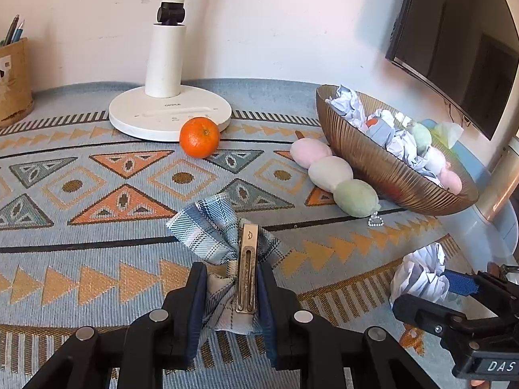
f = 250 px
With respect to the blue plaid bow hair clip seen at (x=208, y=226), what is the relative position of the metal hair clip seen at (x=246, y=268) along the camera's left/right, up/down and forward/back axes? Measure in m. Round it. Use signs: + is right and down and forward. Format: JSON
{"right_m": 0.02, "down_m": 0.02, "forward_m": -0.01}

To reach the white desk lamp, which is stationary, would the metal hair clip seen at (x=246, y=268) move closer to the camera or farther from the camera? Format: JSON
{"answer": "farther"}

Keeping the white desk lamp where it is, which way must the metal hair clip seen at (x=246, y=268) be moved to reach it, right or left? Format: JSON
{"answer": "left"}

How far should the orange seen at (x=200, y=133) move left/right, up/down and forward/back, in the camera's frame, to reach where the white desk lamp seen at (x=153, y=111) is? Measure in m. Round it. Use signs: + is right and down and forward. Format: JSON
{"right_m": -0.06, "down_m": -0.04, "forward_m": 0.05}

